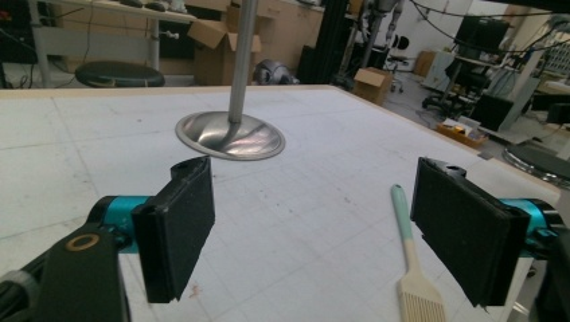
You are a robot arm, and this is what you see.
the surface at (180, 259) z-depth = 7.3cm
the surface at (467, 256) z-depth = 7.6cm
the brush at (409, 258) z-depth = 26.2cm
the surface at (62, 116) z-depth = 35.5cm
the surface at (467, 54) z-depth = 329.9cm
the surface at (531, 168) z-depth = 113.9cm
